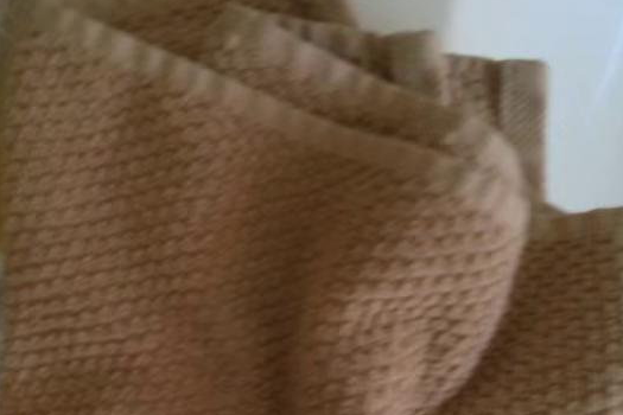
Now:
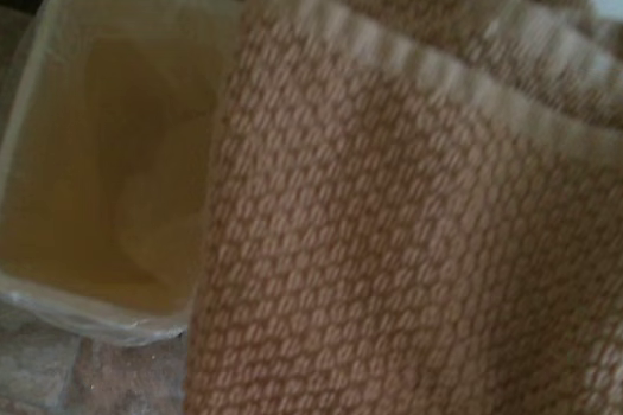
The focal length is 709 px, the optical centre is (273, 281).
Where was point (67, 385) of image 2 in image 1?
hidden
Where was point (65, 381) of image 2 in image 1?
hidden
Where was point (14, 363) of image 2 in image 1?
out of view
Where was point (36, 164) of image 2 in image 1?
out of view
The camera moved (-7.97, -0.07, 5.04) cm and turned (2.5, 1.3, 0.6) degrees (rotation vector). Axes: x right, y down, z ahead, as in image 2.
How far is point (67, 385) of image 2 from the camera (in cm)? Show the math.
Same point in image 1: hidden, so can't triangulate
Depth ≈ 105.8 cm
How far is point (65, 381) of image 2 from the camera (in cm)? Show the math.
Same point in image 1: hidden, so can't triangulate
Depth ≈ 105.8 cm
